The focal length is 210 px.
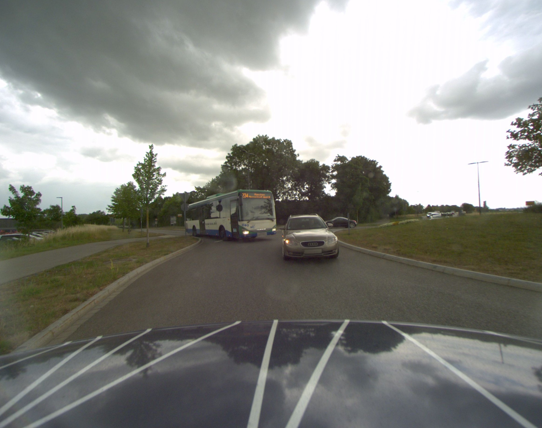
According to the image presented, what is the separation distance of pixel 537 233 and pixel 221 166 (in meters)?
39.6

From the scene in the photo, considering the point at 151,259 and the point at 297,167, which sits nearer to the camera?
the point at 151,259

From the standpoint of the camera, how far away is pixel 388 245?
852cm

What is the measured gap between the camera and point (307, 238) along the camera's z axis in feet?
21.1

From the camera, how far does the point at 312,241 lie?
21.0ft

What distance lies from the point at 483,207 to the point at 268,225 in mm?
32004

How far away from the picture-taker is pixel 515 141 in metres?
11.5

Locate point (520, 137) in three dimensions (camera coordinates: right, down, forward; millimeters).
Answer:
(14048, -4292, 11468)

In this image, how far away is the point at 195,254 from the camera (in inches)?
374

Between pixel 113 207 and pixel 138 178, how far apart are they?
18309mm

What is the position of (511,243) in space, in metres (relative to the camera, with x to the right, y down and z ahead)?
(7.31, 0.88, 6.20)

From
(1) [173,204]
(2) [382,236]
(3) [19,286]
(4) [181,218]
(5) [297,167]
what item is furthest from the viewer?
(1) [173,204]

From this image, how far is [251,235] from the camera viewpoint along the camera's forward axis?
38.4 feet

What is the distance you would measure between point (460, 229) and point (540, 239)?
2.59 meters

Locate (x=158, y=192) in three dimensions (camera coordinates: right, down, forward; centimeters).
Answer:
(-580, -114, 1113)

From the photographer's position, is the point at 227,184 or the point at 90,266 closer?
the point at 90,266

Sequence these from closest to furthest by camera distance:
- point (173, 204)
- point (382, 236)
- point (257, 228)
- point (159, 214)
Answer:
point (382, 236), point (257, 228), point (173, 204), point (159, 214)

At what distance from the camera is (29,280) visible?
6117 mm

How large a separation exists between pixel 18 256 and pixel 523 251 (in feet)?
64.0

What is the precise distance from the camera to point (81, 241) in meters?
16.6

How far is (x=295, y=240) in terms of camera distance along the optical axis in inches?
265

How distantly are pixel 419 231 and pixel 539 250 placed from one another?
4532 millimetres

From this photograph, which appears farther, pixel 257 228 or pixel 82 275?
pixel 257 228
